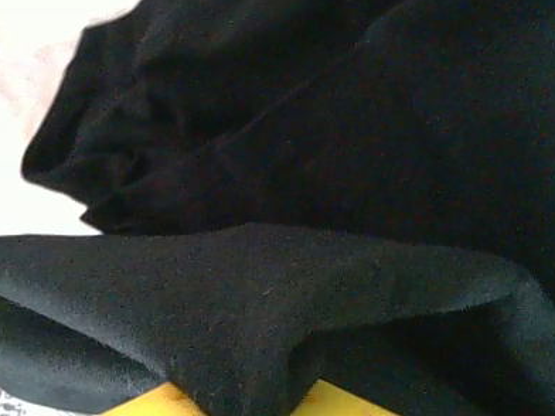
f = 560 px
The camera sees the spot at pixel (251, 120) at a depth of 7.5 inches.
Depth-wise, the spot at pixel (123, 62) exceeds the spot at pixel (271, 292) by 5.2 inches.
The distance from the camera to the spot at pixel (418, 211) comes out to 6.5 inches.
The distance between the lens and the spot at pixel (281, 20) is 6.4 inches.
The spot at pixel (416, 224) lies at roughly 6.6 inches from the camera.
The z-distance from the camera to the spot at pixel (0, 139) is 15.4 inches.
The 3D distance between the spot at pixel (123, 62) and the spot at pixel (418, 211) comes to 5.3 inches.
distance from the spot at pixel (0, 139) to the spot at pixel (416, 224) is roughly 13.2 inches
